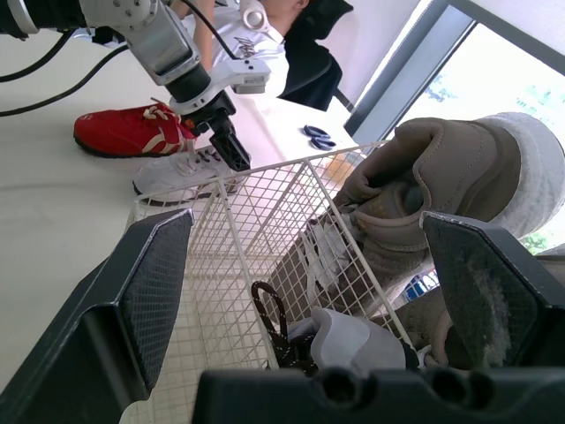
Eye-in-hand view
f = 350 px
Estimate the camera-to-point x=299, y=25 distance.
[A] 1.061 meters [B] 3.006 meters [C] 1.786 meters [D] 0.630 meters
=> A
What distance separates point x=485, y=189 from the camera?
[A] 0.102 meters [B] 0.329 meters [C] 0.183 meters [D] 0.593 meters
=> C
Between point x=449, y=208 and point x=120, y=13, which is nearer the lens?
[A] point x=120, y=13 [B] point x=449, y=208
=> B
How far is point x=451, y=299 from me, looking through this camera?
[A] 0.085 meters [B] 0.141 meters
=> A
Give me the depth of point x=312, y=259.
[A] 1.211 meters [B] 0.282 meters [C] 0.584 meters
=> B
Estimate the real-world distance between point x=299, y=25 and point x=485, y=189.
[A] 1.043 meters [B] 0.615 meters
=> A
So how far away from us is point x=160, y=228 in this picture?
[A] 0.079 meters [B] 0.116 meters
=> A
